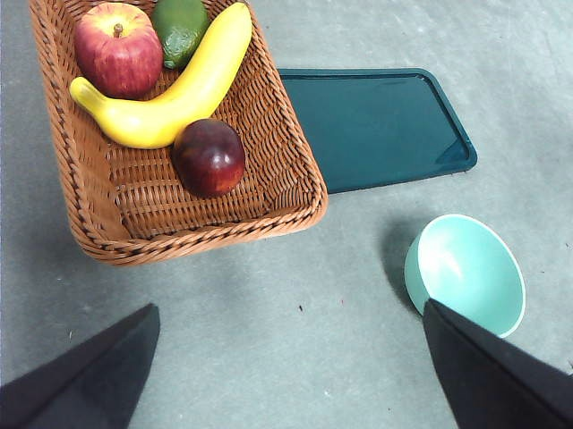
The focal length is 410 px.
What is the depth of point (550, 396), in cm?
7.3
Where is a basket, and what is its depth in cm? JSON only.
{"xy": [295, 191], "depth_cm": 36.3}
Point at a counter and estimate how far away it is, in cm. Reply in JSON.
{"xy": [269, 296], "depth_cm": 35.9}
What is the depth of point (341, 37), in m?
0.556
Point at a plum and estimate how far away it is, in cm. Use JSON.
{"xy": [208, 158], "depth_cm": 31.9}
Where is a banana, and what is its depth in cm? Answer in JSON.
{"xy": [180, 89], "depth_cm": 35.2}
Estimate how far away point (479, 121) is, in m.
0.584
